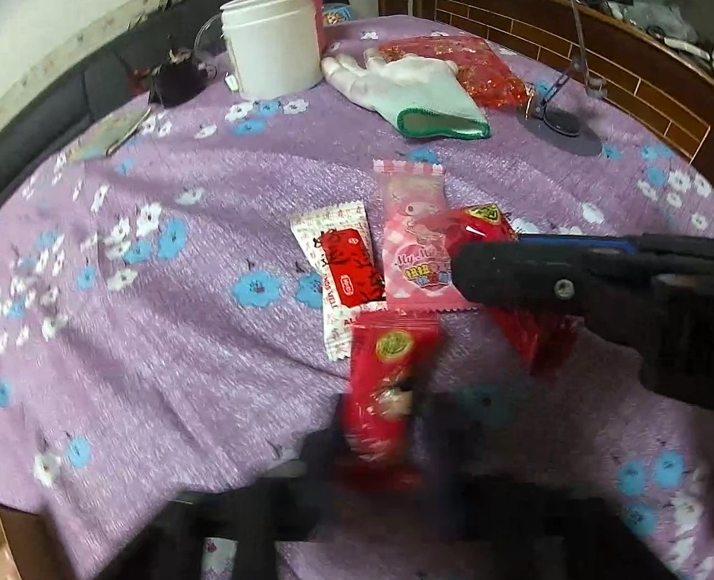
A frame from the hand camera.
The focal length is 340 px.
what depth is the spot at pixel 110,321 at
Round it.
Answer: ~15 cm
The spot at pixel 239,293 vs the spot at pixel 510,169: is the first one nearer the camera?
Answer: yes
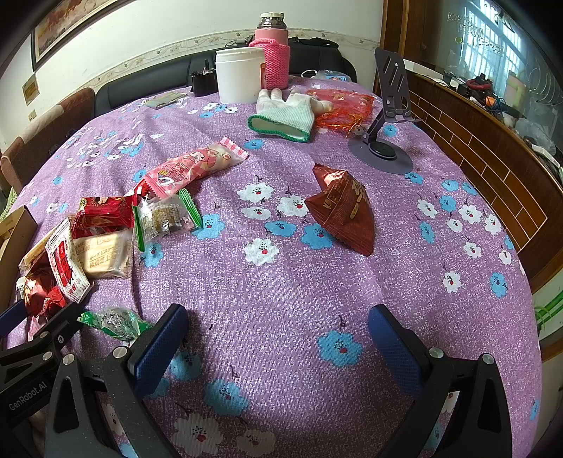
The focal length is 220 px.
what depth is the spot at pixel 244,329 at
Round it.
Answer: ~11 cm
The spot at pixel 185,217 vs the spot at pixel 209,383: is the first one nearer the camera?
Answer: no
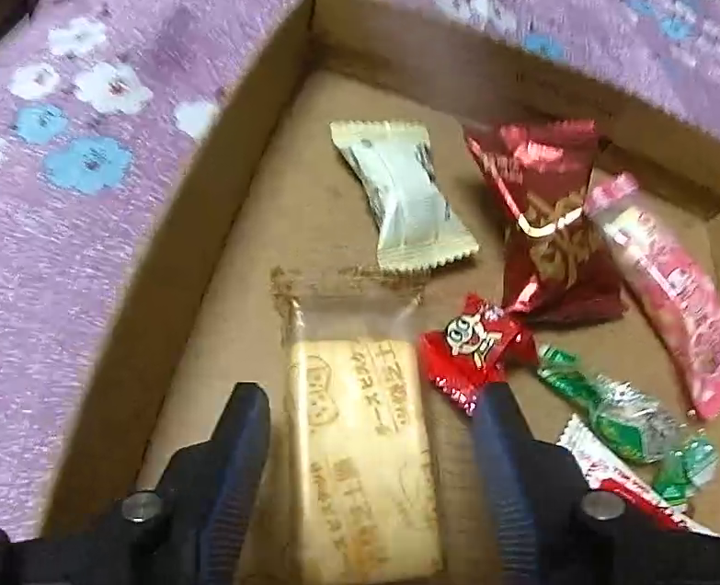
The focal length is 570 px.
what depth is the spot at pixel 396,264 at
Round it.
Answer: ~16 cm
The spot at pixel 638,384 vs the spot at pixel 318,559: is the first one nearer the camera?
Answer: no
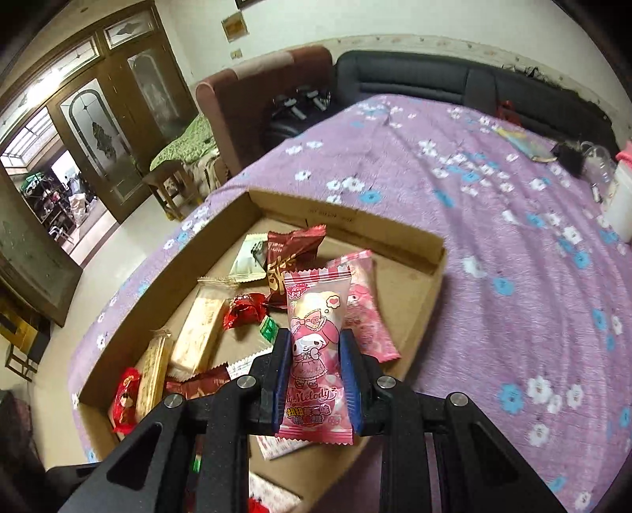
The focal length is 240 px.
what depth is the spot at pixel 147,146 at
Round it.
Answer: ~206 cm
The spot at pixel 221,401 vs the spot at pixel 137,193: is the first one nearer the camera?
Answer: yes
